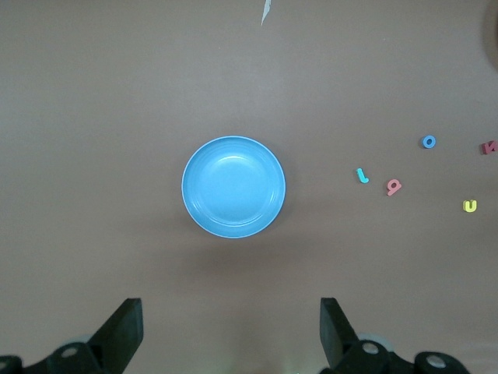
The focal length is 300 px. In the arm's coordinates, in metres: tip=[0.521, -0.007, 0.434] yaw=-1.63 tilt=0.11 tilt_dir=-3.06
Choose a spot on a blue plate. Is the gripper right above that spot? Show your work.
Blue plate: pixel (233, 187)
Going straight down, the gripper lands at: (242, 178)
Error right in the picture ≈ -0.018 m
Error up in the picture ≈ -0.016 m
Picture right, in the arm's axes = (cos(yaw), sin(yaw)) = (cos(-1.63), sin(-1.63)) = (-0.059, -0.998)
Picture up, in the arm's axes = (-sin(yaw), cos(yaw)) = (0.998, -0.059)
Move = error right × picture right + error up × picture up = -0.018 × (-0.059, -0.998) + (-0.016) × (0.998, -0.059) = (-0.015, 0.019) m
New position = tip + move = (0.521, -0.007) + (-0.015, 0.019) = (0.506, 0.012) m
Length of the move = √((-0.015)² + 0.019²) = 0.024 m
Lined up (within 0.02 m)? 0.024 ≥ 0.02, so no
